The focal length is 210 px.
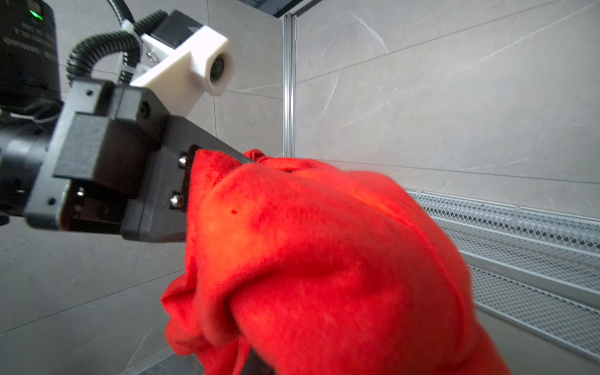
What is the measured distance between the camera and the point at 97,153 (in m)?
0.083

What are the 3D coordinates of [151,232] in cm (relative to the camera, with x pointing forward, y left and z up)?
(10.2, 6.6, -2.1)

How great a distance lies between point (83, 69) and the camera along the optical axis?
112 millimetres

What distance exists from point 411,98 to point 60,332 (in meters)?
0.968

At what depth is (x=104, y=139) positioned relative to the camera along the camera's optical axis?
8.5 centimetres

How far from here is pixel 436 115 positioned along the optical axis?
45.6 cm

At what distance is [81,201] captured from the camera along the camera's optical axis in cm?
8.6

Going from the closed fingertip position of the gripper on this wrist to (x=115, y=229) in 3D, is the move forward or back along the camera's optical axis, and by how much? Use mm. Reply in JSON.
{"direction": "forward", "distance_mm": 17}

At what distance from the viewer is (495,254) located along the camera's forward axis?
1.346ft

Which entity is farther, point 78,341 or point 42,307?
point 78,341

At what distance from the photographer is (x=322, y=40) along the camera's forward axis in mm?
664

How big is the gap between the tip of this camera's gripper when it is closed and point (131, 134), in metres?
0.102

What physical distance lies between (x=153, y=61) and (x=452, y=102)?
0.526 m

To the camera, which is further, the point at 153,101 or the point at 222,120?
the point at 222,120

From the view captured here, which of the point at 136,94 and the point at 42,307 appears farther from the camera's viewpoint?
the point at 42,307

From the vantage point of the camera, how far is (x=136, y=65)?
0.479 ft

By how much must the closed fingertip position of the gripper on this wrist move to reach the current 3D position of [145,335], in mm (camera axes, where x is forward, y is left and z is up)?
(510, 408, -351)

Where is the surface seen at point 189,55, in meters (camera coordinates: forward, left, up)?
(0.141, 0.066, 0.082)

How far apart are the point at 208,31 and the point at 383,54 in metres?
0.525

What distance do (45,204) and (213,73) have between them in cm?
12.0

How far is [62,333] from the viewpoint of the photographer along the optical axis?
1.616ft

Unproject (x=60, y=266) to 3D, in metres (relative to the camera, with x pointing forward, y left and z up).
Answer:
(0.477, 0.516, -0.170)

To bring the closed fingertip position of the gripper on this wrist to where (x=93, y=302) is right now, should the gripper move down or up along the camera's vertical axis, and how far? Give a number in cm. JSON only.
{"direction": "down", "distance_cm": 22.1}

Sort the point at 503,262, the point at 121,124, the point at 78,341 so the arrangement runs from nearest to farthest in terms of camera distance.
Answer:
the point at 121,124 → the point at 503,262 → the point at 78,341

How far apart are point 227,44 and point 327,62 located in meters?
0.596

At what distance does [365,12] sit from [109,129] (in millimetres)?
674

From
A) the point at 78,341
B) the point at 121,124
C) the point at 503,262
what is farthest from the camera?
the point at 78,341
